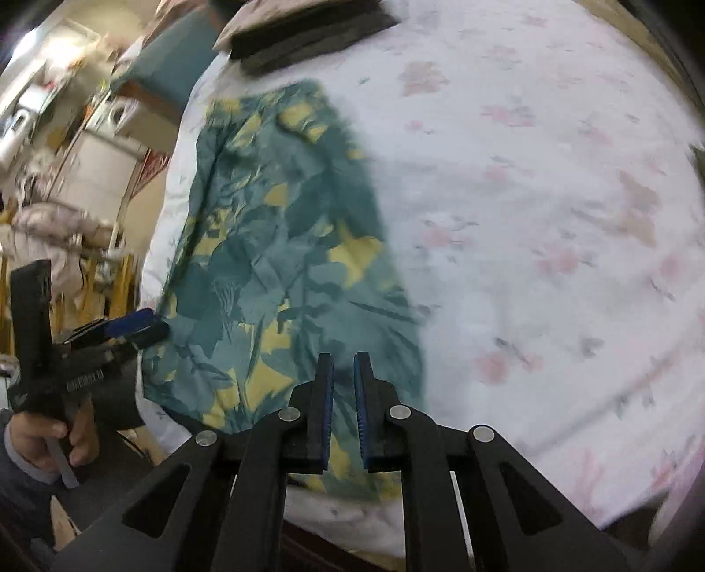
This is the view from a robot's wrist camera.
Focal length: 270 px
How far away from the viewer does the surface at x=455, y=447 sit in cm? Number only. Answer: 6.7
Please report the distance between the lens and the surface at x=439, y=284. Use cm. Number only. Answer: 17.6
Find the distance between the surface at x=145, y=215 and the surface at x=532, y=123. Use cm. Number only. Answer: 198.2
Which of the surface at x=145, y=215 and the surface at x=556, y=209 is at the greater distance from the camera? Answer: surface at x=145, y=215
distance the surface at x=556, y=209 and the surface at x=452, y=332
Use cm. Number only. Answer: 12.3
